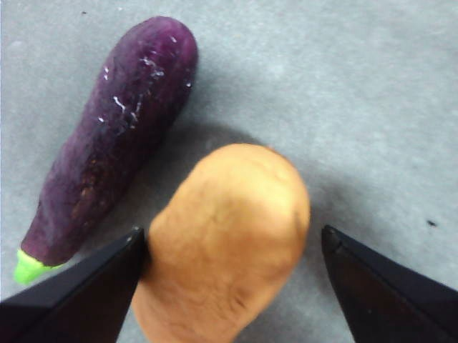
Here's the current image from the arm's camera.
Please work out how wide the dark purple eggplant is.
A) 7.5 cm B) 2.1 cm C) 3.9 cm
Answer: C) 3.9 cm
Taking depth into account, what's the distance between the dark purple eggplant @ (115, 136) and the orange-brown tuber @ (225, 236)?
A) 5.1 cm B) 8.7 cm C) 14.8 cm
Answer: B) 8.7 cm
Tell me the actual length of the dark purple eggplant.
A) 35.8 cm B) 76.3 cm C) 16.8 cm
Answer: C) 16.8 cm
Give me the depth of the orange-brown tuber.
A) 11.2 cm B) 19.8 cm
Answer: A) 11.2 cm
